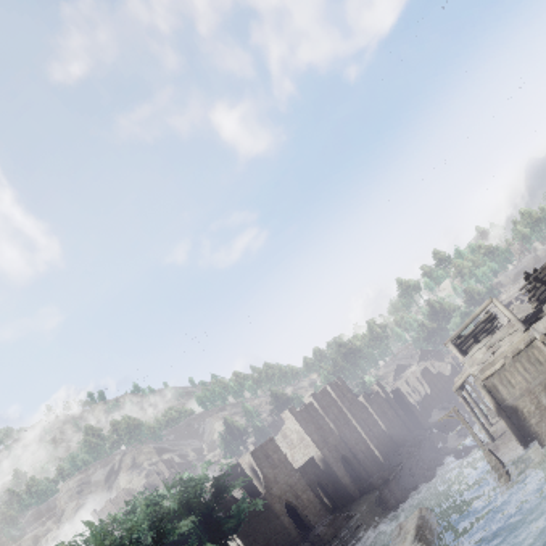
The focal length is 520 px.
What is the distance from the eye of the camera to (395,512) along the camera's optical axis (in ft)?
138

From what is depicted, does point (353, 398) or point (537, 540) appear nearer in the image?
point (537, 540)

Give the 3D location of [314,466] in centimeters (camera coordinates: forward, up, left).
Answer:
(5460, -2175, -474)

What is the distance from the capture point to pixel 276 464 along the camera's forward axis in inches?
1954

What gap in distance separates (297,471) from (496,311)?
118 ft

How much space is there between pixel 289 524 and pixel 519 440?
23.9 metres

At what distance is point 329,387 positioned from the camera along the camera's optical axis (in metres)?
63.7

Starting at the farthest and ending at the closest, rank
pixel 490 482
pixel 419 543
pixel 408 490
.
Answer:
pixel 408 490, pixel 490 482, pixel 419 543

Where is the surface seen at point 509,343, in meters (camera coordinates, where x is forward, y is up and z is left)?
(33.45, -4.95, -16.43)

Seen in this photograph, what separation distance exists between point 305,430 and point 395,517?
16.9m

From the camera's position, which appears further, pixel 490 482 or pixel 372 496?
pixel 372 496

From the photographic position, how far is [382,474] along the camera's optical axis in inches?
2187

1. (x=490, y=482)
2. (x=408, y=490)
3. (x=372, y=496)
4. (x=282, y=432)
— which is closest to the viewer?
(x=490, y=482)

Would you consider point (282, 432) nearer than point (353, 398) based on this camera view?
Yes

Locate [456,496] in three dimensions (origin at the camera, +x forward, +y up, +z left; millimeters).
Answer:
(34964, -16828, -13784)

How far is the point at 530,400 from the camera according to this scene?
3216cm

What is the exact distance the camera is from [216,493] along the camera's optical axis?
140ft

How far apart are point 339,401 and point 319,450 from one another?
31.2 ft

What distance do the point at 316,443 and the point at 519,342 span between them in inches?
1155

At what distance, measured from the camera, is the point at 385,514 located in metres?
43.2

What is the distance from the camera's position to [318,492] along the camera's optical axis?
171ft

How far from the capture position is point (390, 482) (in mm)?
53505

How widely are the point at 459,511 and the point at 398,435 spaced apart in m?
36.4
